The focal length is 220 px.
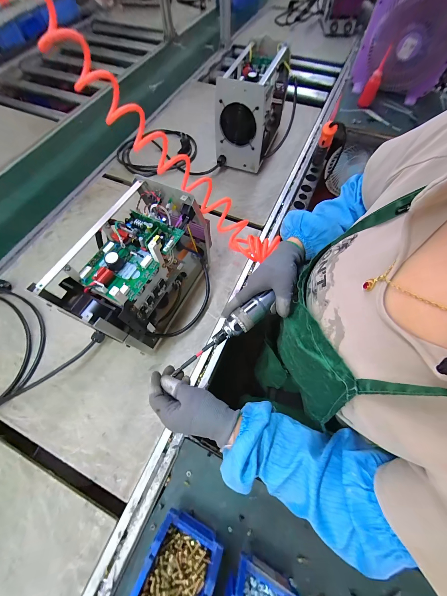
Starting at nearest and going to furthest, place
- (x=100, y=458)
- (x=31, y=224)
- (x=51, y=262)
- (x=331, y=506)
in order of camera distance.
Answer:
(x=331, y=506), (x=100, y=458), (x=51, y=262), (x=31, y=224)

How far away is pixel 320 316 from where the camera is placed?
25.4 cm

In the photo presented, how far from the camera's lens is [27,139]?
108.4cm

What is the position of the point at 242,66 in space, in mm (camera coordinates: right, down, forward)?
(51, -635, 610)

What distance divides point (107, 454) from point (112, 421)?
58 millimetres

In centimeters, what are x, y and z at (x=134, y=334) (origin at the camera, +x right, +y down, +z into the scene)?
(-19.7, 8.0, 49.2)

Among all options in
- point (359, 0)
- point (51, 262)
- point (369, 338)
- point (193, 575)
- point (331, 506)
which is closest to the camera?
point (369, 338)

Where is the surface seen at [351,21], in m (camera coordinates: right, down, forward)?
(0.626, -1.348, 1.082)

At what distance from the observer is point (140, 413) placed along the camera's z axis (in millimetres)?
474

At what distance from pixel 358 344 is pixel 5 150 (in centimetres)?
162.0

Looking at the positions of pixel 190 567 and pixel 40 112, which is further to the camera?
pixel 40 112

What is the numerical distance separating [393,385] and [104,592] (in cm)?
55.7

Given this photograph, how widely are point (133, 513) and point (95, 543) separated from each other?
0.071 metres

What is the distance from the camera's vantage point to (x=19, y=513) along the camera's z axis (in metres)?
0.399

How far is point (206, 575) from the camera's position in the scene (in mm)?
319

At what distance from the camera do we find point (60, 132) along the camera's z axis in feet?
3.142

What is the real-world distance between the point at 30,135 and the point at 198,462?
5.117 feet

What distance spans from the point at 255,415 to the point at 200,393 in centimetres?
8.3

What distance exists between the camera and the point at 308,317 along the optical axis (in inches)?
10.80

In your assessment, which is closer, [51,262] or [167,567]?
[167,567]

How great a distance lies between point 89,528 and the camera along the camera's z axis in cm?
39.2

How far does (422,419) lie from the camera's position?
157mm

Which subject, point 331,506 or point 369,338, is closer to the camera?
point 369,338
